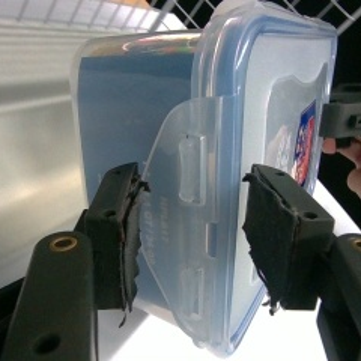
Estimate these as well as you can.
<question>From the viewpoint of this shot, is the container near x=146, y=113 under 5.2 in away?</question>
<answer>yep</answer>
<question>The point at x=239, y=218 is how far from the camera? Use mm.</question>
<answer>110 mm</answer>
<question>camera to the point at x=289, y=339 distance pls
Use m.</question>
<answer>0.255 m</answer>
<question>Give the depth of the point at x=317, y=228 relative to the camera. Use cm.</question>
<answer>7.2 cm</answer>
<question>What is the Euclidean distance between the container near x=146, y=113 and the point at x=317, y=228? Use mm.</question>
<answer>62 mm</answer>
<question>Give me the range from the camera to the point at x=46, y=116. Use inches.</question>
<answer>8.1 in</answer>
